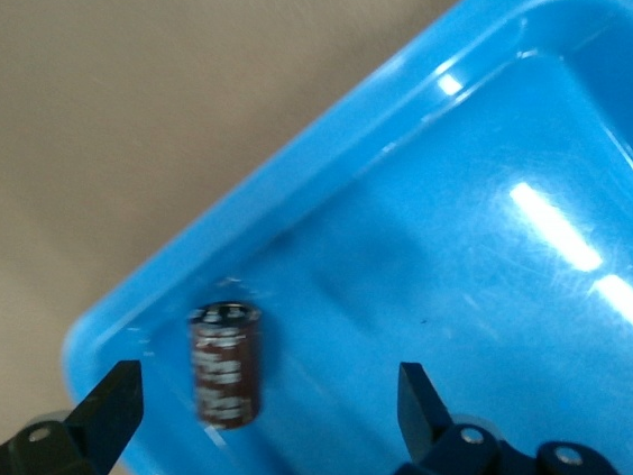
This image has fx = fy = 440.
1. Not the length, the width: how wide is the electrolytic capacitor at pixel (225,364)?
I'd estimate 27 millimeters.
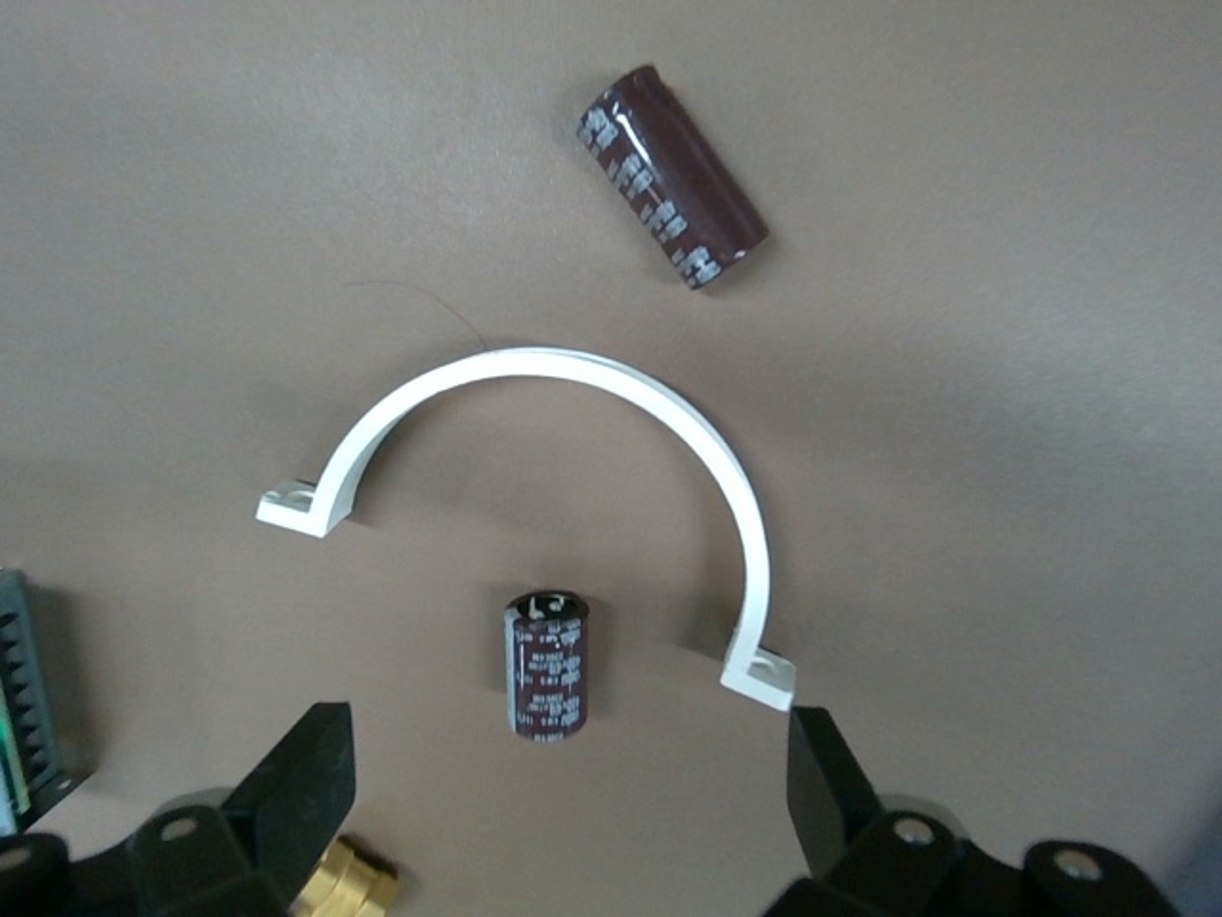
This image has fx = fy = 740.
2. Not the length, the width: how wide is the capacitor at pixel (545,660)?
I'd estimate 28 millimeters.
